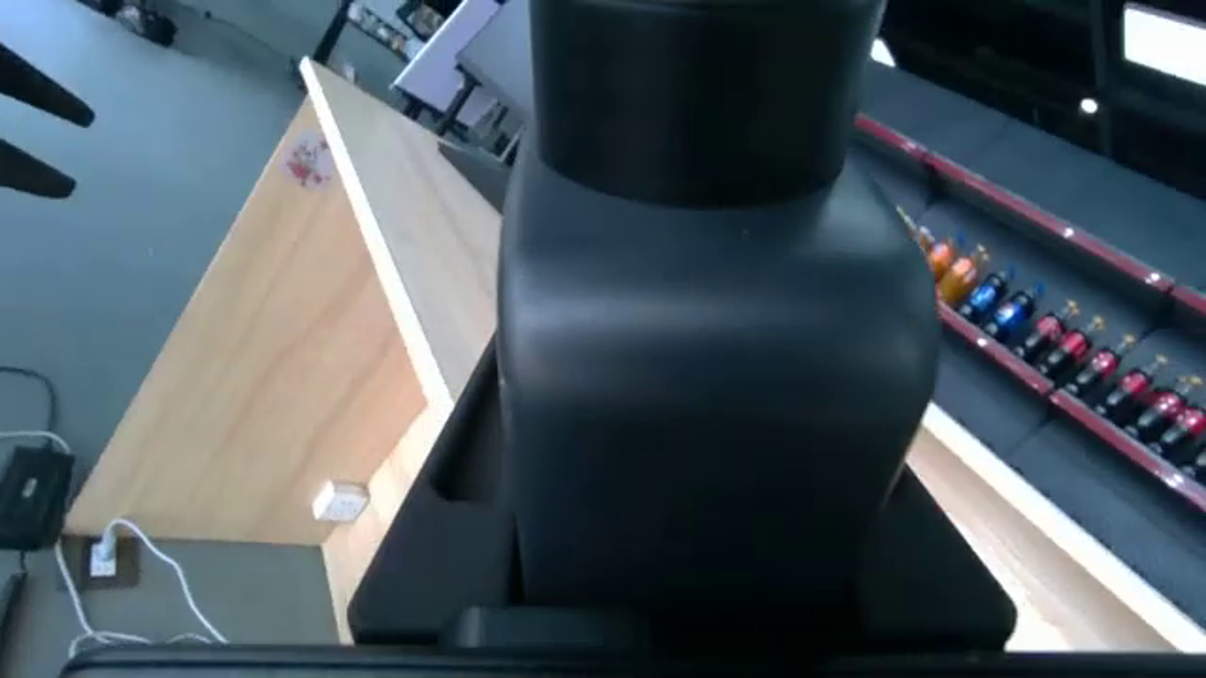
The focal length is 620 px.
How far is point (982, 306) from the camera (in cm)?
209.0
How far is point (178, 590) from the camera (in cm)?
120.6
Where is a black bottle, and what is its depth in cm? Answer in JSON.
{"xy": [1052, 322], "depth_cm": 196.8}
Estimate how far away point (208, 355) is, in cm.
108.2
